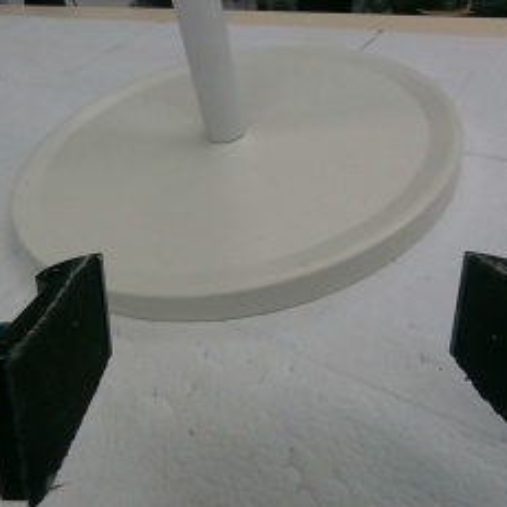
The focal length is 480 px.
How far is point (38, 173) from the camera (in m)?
0.232
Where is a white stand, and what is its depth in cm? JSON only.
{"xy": [245, 225], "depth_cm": 17.4}
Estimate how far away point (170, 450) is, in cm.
12.8
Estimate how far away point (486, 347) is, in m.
0.088
